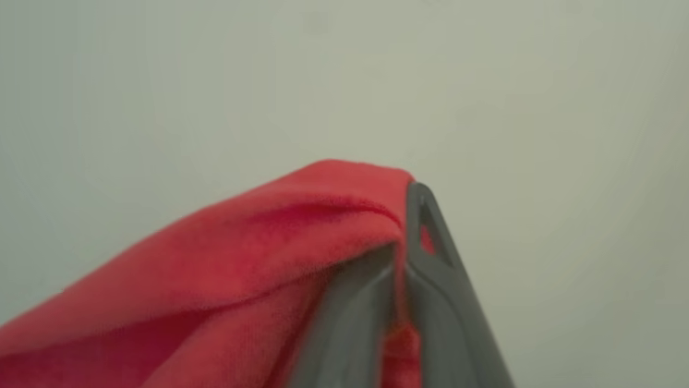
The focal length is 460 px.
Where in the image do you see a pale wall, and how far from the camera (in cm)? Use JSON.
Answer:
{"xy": [417, 2], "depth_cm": 42.8}

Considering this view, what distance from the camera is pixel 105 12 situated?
1.435ft

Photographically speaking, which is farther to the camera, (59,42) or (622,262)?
(622,262)

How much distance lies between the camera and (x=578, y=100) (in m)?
0.46

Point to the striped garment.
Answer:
[195, 317]

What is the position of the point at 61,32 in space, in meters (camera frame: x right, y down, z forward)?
(-0.256, -0.147, 0.442)

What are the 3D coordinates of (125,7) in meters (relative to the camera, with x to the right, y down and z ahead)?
(-0.199, -0.171, 0.437)

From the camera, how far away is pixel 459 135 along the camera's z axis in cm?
47.8

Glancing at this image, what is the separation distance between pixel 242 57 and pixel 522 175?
33.0 centimetres

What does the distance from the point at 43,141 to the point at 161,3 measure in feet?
0.59

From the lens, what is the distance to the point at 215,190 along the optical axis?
512 millimetres

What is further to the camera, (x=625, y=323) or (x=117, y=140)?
(x=625, y=323)

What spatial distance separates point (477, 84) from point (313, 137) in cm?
18.3

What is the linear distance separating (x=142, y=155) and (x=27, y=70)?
122 mm

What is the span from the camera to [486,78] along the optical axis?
1.485ft

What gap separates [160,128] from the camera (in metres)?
0.48

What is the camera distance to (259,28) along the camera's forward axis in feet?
1.48

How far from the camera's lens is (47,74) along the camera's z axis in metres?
0.46
